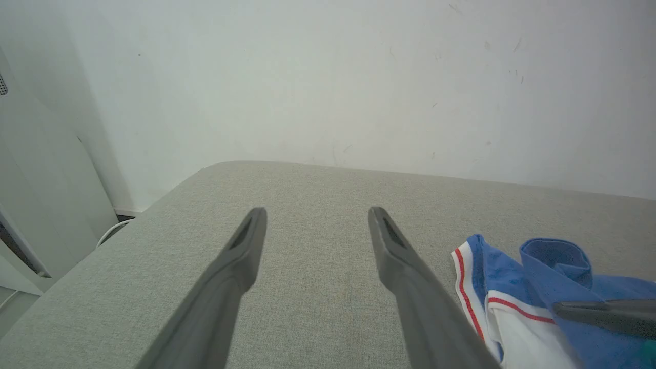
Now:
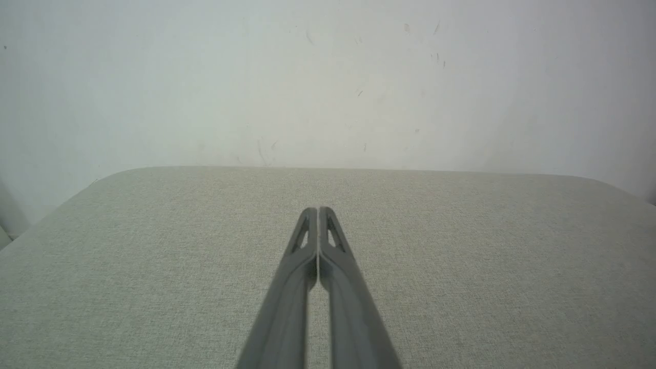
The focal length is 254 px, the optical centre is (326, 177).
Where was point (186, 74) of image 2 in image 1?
[281, 83]
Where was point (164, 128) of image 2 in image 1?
[256, 128]
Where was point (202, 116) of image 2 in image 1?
[289, 119]
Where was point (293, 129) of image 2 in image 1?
[367, 135]
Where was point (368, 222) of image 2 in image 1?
[449, 219]
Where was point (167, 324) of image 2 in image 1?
[295, 275]
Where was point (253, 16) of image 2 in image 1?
[345, 35]
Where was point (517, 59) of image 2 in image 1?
[599, 78]
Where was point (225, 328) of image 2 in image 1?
[341, 284]
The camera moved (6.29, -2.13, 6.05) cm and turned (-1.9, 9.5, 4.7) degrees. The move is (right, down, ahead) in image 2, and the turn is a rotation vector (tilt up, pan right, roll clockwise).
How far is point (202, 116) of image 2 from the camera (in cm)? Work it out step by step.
Match in image 1: (289, 119)
Lens distortion: small
Corrected for the turn = (289, 119) rotated by (1.9, -9.5, -4.7) degrees = (239, 113)
Parallax in x = 239 - 202 = 37 px
Pixels from centre = 239 - 326 = -87 px
Depth = (focal length * move right - pixels from centre * move ahead) / parallax = (254 * 6.29 - (-87) * 6.05) / 37 = (1597.66 - (-526.35)) / 37 = 2124.01 / 37 = 57.4 cm
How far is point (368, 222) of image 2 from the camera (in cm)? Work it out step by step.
Match in image 1: (449, 219)
Lens distortion: small
Corrected for the turn = (449, 219) rotated by (1.9, -9.5, -4.7) degrees = (403, 200)
Parallax in x = 403 - 368 = 35 px
Pixels from centre = 403 - 326 = 77 px
Depth = (focal length * move right - pixels from centre * move ahead) / parallax = (254 * 6.29 - 77 * 6.05) / 35 = (1597.66 - 465.85) / 35 = 1131.81 / 35 = 32.3 cm
